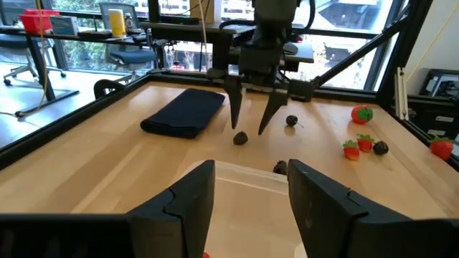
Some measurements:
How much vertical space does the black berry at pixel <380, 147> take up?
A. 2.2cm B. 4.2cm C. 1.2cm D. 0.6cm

A

